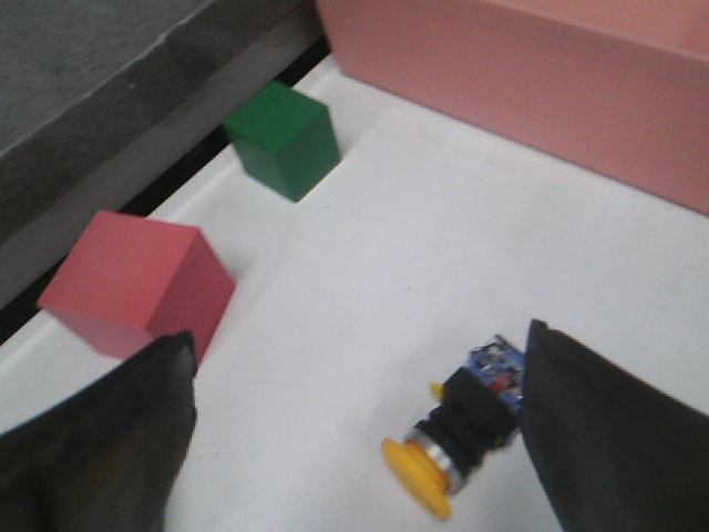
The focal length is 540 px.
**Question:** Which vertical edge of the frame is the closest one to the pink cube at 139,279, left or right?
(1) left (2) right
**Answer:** 1

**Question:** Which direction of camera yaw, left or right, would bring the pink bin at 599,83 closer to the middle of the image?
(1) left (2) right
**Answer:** 2

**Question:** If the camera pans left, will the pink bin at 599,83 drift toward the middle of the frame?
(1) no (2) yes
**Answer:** 1

